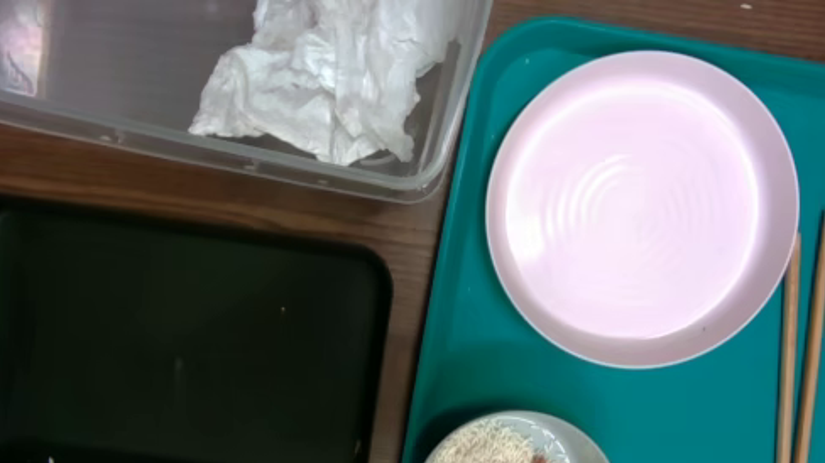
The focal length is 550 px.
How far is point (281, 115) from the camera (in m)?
0.28
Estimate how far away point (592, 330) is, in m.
0.34
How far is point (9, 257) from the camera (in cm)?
34.3
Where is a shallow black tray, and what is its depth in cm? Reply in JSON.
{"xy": [147, 345], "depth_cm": 34.9}
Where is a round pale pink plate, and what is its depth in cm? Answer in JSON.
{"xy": [643, 188], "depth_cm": 33.6}
